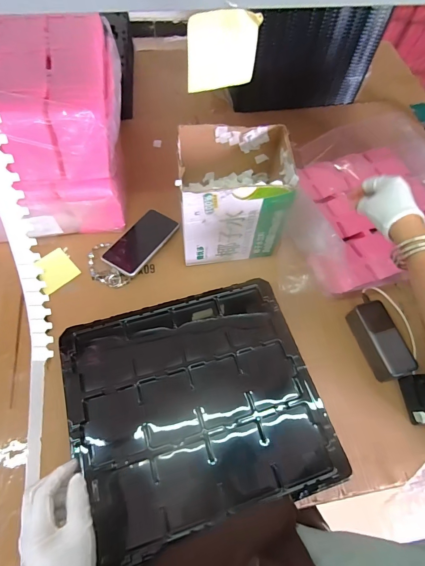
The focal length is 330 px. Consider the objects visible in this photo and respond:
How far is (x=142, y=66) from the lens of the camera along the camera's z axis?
85.8 centimetres

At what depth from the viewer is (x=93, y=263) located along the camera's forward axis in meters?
0.647

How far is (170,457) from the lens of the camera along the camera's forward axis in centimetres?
47.4

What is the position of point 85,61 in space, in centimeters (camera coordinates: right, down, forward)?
(-21.1, -36.8, 54.1)

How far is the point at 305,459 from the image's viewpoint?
47.6 cm

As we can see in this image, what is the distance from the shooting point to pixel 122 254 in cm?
73.9

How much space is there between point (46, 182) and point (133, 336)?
1.004 feet

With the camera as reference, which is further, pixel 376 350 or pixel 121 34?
pixel 121 34

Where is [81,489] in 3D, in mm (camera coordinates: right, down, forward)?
(-147, 231, 365)

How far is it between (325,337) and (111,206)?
465 millimetres

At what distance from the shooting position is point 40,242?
0.648 meters

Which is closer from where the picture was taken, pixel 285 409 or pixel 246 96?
pixel 285 409

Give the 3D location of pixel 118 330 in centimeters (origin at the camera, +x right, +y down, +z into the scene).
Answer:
(-15.8, 8.0, 54.9)

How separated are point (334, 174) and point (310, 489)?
0.605 m

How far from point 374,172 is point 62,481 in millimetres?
805

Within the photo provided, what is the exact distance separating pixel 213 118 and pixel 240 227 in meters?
0.455

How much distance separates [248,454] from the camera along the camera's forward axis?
479 millimetres

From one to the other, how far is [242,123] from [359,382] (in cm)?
71.2

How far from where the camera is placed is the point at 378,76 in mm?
1008

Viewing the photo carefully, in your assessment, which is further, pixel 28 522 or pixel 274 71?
pixel 274 71

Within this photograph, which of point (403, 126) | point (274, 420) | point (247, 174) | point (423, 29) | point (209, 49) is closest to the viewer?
point (209, 49)

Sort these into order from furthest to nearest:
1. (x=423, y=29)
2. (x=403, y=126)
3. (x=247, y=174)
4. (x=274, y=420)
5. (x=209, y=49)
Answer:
1. (x=423, y=29)
2. (x=403, y=126)
3. (x=247, y=174)
4. (x=274, y=420)
5. (x=209, y=49)

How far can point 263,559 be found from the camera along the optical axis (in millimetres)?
293
